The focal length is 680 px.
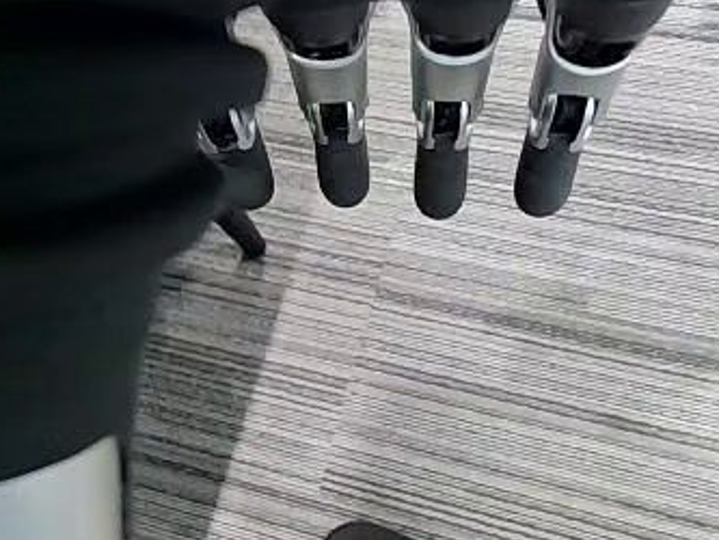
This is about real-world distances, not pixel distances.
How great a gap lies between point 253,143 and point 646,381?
498mm

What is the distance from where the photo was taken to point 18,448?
0.071 metres

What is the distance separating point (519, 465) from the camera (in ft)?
1.843

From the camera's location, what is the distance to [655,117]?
2.149 feet

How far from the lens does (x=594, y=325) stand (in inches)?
23.46

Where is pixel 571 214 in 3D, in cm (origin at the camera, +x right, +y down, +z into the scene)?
(19.7, -5.1, 63.8)

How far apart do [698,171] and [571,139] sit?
55.1cm

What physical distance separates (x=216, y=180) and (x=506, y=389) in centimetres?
54.3

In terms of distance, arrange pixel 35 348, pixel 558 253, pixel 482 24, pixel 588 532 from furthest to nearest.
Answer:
1. pixel 558 253
2. pixel 588 532
3. pixel 482 24
4. pixel 35 348

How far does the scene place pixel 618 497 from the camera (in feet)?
1.772

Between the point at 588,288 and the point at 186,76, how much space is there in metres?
0.589

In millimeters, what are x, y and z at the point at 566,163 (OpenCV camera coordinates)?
(49, -25, 162)

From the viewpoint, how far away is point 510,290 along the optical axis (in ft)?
2.034

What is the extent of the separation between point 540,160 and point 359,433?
467 mm

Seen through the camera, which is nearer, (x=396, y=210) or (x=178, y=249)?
(x=178, y=249)

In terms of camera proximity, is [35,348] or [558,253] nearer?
[35,348]

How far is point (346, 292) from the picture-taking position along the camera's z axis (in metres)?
0.647

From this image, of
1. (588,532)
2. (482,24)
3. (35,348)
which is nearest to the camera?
(35,348)

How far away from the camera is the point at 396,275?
0.644 metres

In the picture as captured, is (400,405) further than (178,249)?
Yes

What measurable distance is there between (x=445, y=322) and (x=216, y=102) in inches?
22.02

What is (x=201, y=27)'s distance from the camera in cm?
6.4

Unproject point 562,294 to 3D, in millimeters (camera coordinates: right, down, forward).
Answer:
(184, 22, 611)
